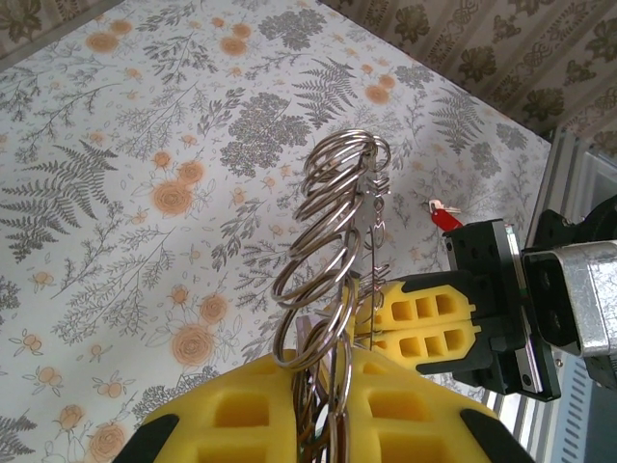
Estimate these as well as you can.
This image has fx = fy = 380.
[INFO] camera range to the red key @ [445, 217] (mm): 516
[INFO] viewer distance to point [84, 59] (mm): 501
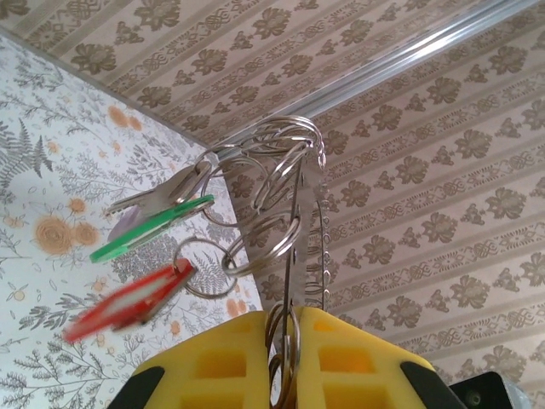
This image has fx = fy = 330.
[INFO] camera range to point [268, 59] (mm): 675
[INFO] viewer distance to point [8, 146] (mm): 369
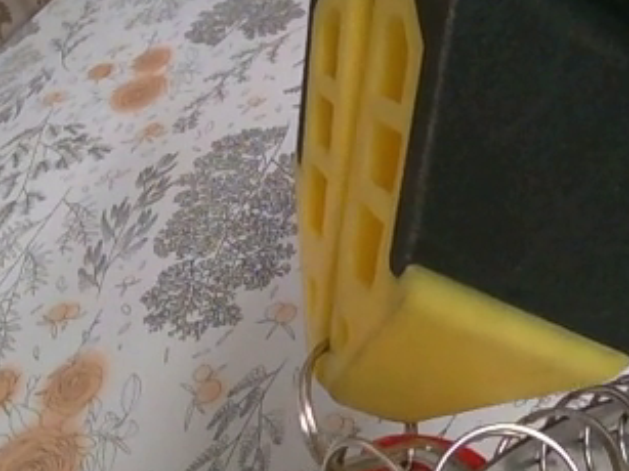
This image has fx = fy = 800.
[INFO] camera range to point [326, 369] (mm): 115
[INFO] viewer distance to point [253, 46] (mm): 554
